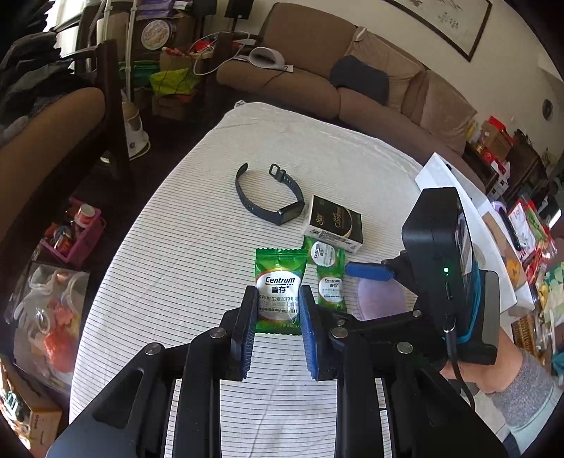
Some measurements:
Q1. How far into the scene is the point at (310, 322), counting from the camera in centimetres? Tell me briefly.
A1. The camera is 8.8 cm from the point at (310, 322).

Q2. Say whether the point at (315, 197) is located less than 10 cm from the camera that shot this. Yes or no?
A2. No

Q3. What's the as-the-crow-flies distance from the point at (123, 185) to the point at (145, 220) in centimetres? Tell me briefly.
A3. Roughly 72.3 cm in a straight line.

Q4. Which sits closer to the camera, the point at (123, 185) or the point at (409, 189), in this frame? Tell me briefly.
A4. The point at (409, 189), by the look of it.

